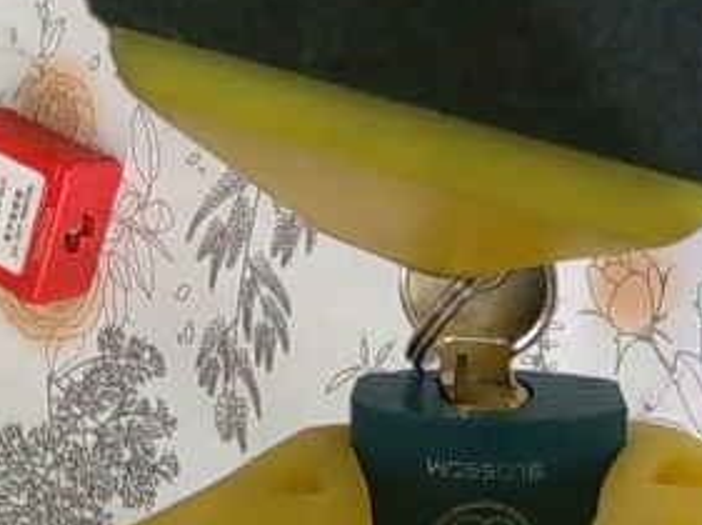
Query: The key at (483, 323): more than 6 centimetres from the lens or not? (Y/N)
Result: Y
Query: Camera-wise, the spot at pixel (458, 388) or the small red padlock at (21, 203), which is closer?
Result: The spot at pixel (458, 388)
Query: Depth of the spot at pixel (291, 46) from the viewer in cm?
Result: 5.0 centimetres
Query: How much distance separates the camera from the spot at pixel (365, 236) in cm?
Result: 7.4 centimetres
Query: Who's farther from the camera here, the spot at pixel (608, 498) or the spot at pixel (41, 518)?
Result: The spot at pixel (41, 518)
